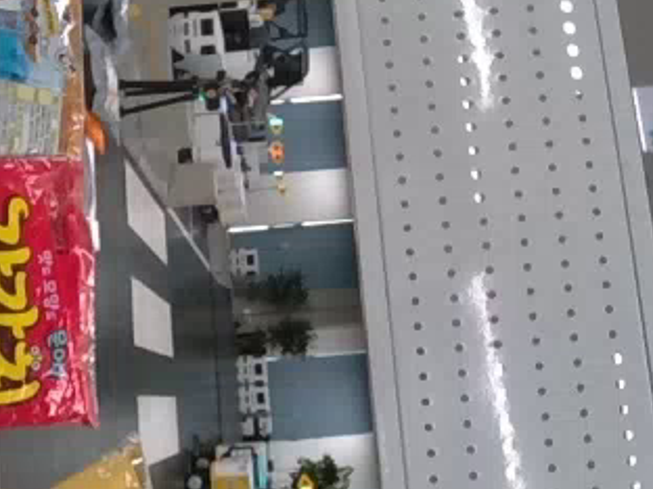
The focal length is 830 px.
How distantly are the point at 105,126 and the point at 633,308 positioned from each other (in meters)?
1.47

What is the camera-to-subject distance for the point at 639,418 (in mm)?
525

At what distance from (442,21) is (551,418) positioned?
0.27 meters

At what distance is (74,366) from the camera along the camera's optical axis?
503 millimetres

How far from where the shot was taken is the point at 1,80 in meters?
0.50

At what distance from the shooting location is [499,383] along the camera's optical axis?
1.718 feet

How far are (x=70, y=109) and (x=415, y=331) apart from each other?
0.890ft

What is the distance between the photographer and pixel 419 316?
52.8 cm

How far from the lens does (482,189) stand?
0.54m

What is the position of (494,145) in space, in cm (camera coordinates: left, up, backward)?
(-10.9, 6.5, -55.0)

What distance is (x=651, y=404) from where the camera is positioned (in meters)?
0.53

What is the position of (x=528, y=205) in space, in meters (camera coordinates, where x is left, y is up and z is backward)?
(-0.129, 0.025, -0.544)

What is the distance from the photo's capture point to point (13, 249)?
1.569ft

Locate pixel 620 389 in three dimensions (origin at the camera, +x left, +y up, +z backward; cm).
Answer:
(-18.2, -9.1, -52.8)

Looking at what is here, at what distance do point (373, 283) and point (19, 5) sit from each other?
29.1cm

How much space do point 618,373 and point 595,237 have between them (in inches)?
3.43

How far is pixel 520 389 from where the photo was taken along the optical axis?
52.4cm
